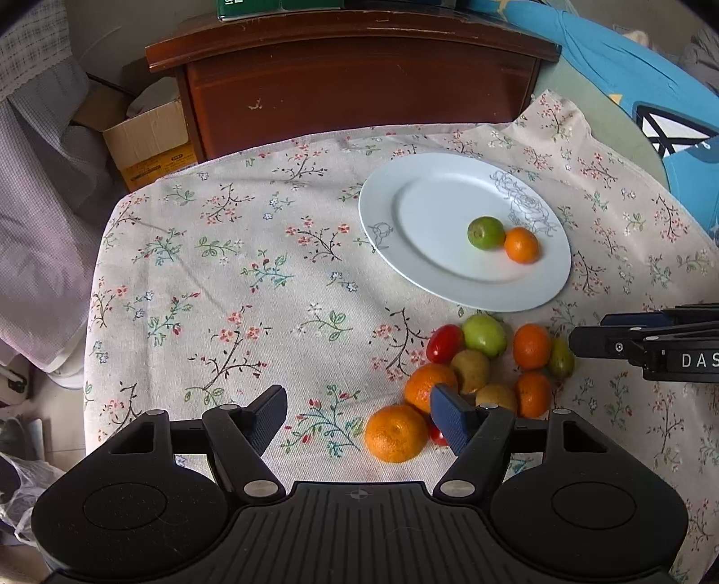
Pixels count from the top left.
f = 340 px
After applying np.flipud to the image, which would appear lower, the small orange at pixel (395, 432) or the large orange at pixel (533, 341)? the large orange
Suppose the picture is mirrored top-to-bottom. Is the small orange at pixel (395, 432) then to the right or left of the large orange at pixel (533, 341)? left
